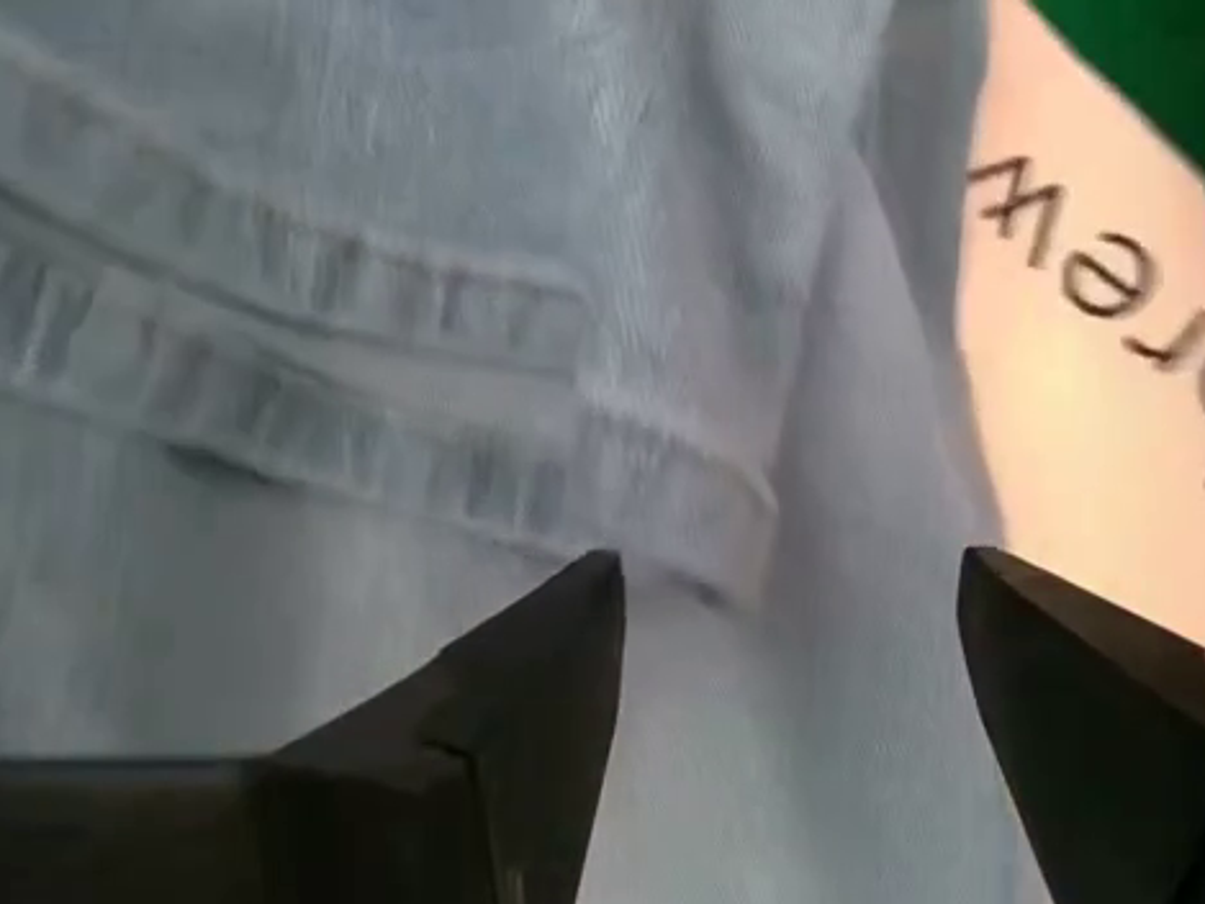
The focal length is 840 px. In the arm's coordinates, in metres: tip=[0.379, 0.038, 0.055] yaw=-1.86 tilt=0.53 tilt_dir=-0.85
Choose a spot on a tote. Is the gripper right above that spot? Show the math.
Tote: pixel (1121, 335)
Where the gripper would land: (684, 584)
Offset right in the image ≈ 0.111 m
Offset up in the image ≈ 0.058 m
Image right, in the arm's axes = (cos(yaw), sin(yaw)) = (cos(-1.86), sin(-1.86)) = (-0.285, -0.958)
Image up, in the arm's axes = (-sin(yaw), cos(yaw)) = (0.958, -0.285)
Move = offset right × image right + offset up × image up = 0.111 × (-0.285, -0.958) + 0.058 × (0.958, -0.285) = (0.024, -0.123) m
Target = tip + move = (0.379, 0.038) + (0.024, -0.123) = (0.403, -0.085) m
Length of the move = √(0.024² + (-0.123)²) = 0.125 m
Lined up (within 0.02 m)? 0.125 ≥ 0.02, so no
